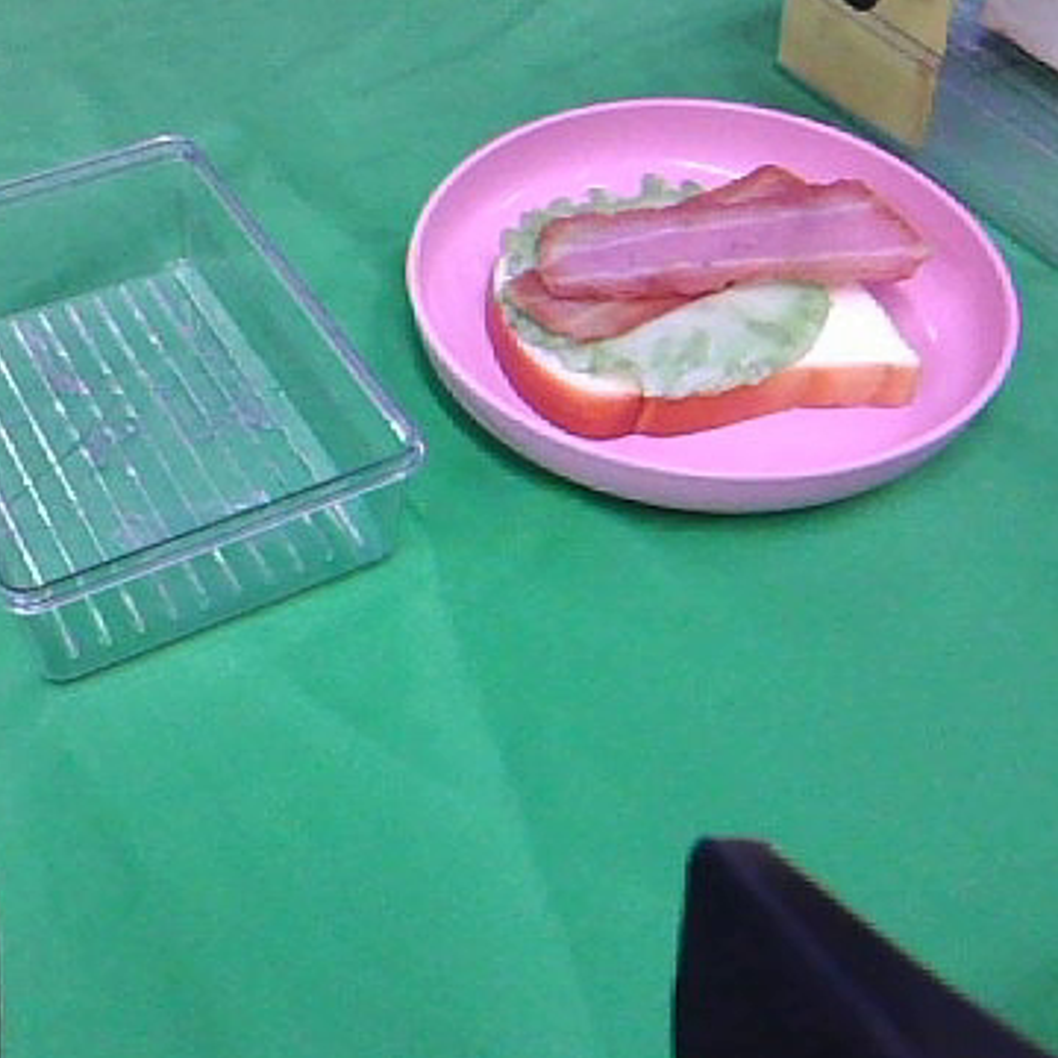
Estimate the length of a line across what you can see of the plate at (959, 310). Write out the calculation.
Physical span ≈ 20.7 cm
Edge pixels: (412, 304), (1018, 304)
Apparent span = 1018 - 412 = 606 px
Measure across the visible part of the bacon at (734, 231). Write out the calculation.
Physical span ≈ 13.0 cm
Edge pixels: (540, 246), (900, 219)
Apparent span = √((900 - 540)² + (246 - 219)²) = 361 px
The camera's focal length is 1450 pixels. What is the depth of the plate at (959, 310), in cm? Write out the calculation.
Distance = focal length · physical span / apparent span = 1450 · 20.7 / 606 = 49.5 cm
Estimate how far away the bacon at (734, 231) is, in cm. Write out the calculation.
Distance = focal length · physical span / apparent span = 1450 · 13.0 / 361 = 52.2 cm
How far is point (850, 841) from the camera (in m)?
0.402
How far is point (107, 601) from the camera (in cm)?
42.3
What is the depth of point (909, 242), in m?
0.519
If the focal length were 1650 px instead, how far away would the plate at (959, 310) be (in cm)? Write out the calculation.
Distance = focal length · physical span / apparent span = 1650 · 20.7 / 606 = 56.4 cm
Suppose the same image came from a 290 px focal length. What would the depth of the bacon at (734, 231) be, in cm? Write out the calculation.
Distance = focal length · physical span / apparent span = 290 · 13.0 / 361 = 10.4 cm
